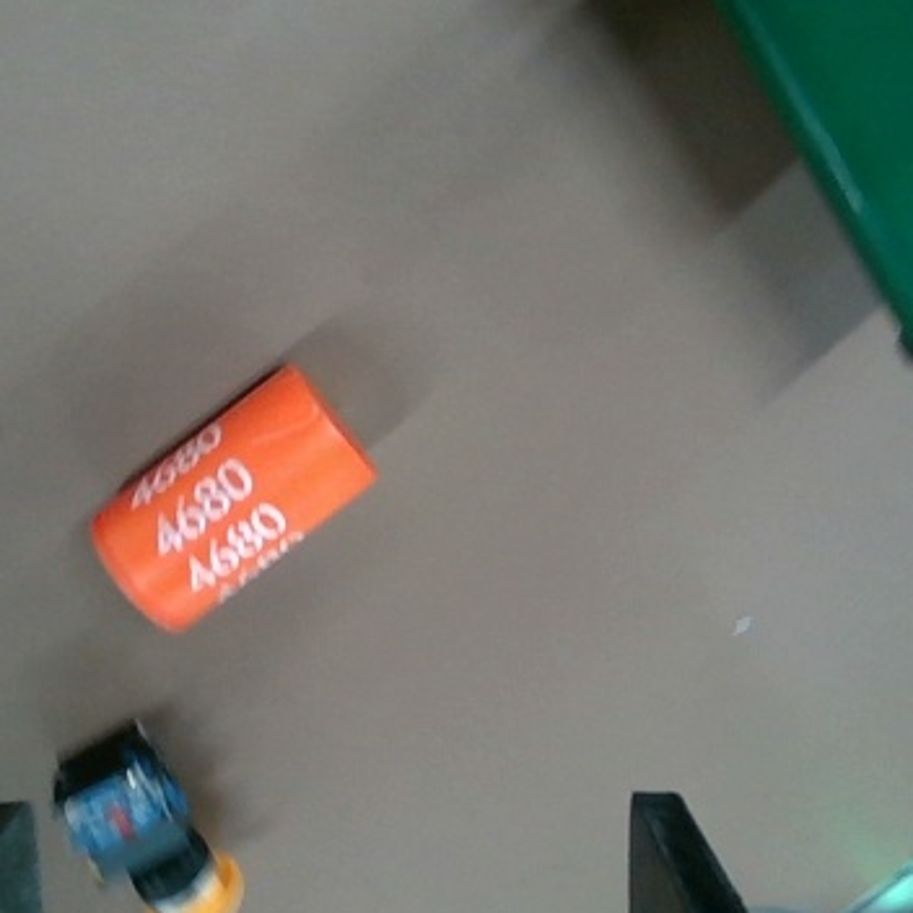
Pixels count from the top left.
Where does the yellow-capped button at column 154, row 839 sit, left or right, with respect to the gripper? Left.
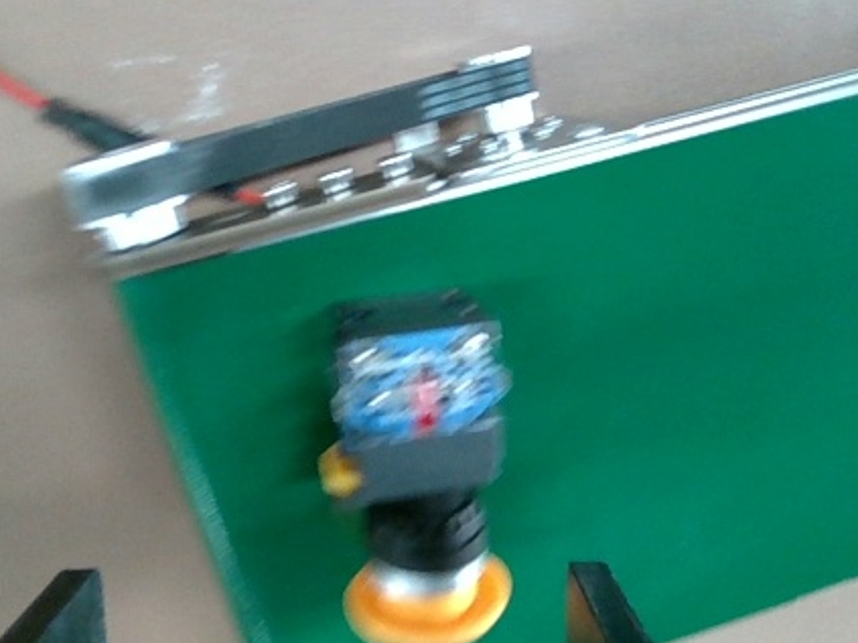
Where does the button at column 420, row 479 sit, left or right, with respect to the gripper? Right.
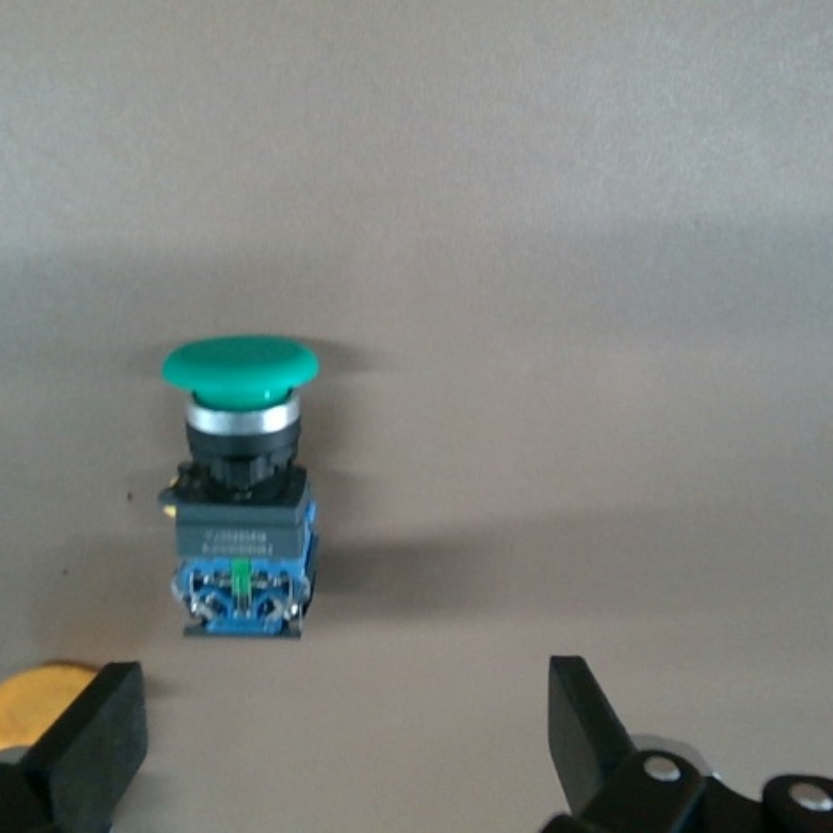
Where does the green button at column 241, row 486 sit, left or right, with respect to the gripper? Left.
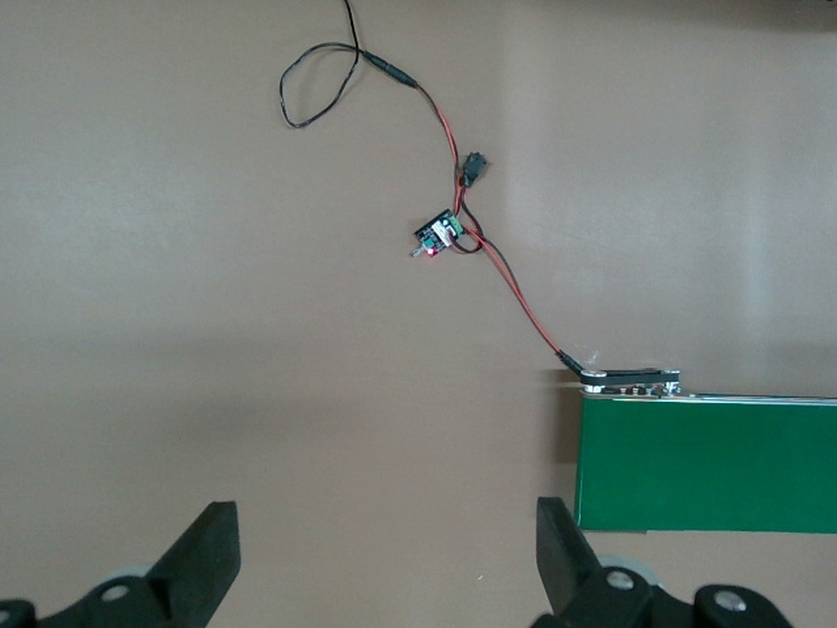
Where does the small circuit board at column 437, row 236 sit, left or right, with respect to the gripper? Right.
